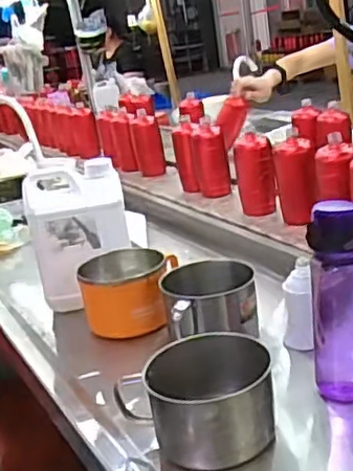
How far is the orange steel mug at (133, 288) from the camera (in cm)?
98.1
